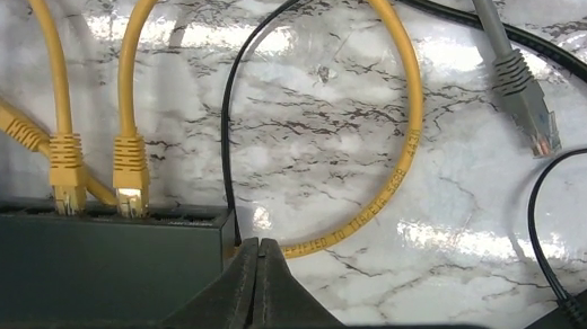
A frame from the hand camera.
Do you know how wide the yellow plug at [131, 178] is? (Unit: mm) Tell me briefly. Looks like 14 mm.
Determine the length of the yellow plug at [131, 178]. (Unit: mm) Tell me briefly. Looks like 34 mm.
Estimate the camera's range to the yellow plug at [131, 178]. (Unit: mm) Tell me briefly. Maybe 180 mm.
